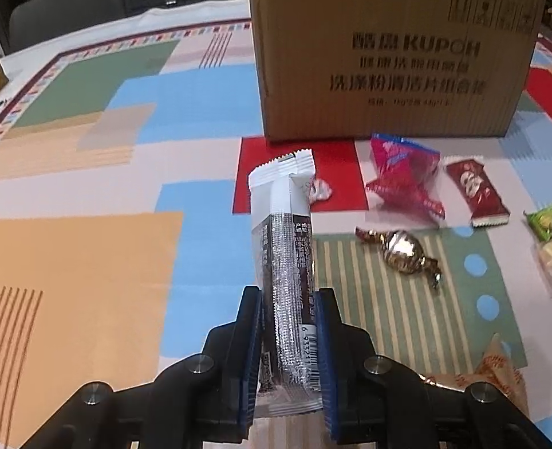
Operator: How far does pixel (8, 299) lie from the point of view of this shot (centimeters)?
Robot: 21.1 cm
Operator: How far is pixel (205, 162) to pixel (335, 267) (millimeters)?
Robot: 139 mm
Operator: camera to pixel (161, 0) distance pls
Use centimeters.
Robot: 131.8 cm
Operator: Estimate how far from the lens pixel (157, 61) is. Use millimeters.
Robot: 431 mm
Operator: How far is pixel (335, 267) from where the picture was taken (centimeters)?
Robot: 21.3 cm
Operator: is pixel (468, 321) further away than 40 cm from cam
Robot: no
